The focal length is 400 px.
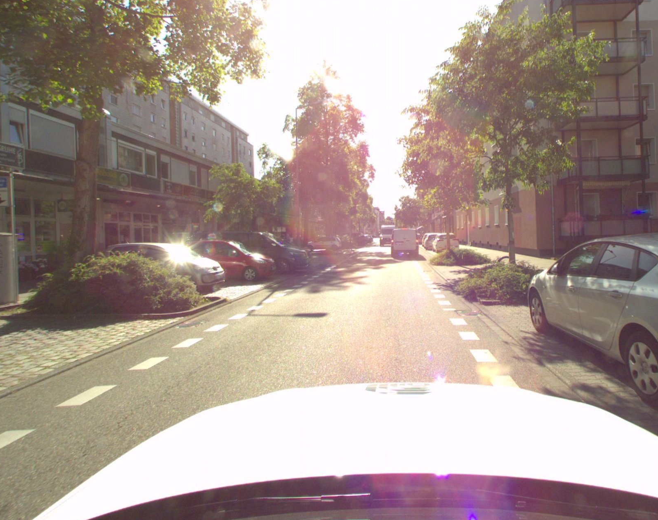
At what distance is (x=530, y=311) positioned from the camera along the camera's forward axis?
6.08m

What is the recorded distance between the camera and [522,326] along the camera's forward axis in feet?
20.4

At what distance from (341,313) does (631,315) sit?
525 centimetres

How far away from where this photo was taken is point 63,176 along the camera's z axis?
60.4 feet

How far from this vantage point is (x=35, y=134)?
17.2 meters

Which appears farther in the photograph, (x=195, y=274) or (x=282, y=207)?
(x=282, y=207)

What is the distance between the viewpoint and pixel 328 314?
7.89 m

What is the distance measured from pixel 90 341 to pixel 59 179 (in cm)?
1386

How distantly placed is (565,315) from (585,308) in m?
0.56

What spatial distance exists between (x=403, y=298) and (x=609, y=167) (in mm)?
14451

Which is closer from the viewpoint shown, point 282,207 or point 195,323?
point 195,323

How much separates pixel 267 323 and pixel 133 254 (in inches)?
187

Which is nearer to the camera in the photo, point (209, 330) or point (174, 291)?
point (209, 330)

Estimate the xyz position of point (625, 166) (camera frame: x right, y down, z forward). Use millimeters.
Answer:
(13969, -4322, 16519)

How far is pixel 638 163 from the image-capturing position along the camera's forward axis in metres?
16.4

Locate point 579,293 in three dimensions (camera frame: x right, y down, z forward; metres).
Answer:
(2.95, 0.40, 4.32)

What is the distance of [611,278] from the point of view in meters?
3.73

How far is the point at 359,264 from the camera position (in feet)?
71.6

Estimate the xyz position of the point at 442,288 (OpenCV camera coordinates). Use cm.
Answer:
(327, 81, 1103)

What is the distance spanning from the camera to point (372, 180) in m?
70.7

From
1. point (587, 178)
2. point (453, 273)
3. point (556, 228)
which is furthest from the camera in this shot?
point (556, 228)

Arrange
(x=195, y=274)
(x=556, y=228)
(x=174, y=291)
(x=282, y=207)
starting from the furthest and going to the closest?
(x=282, y=207) > (x=556, y=228) > (x=195, y=274) > (x=174, y=291)

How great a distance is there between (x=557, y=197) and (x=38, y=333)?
20059 millimetres
